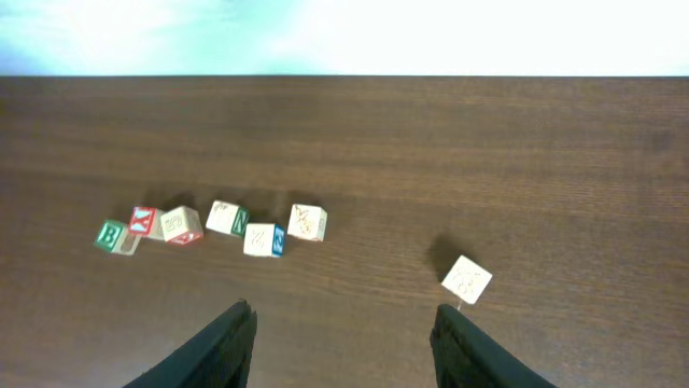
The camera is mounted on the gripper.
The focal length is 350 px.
How far from the camera would you say the surface at column 572, row 59 is in centimeters? Answer: 34.2
What's the depth to the surface at column 437, row 343 in centimeters? Answer: 9.0
Please give distance of the surface at column 529, row 163 from the surface at column 182, row 133. (in centimeters) Answer: 40.7
how far away is the surface at column 177, row 189 from the camera in this shot
(in centimeters) Answer: 42.4
The surface at column 572, row 59 is how far from the surface at column 608, row 354 in centimeters? Answer: 27.1
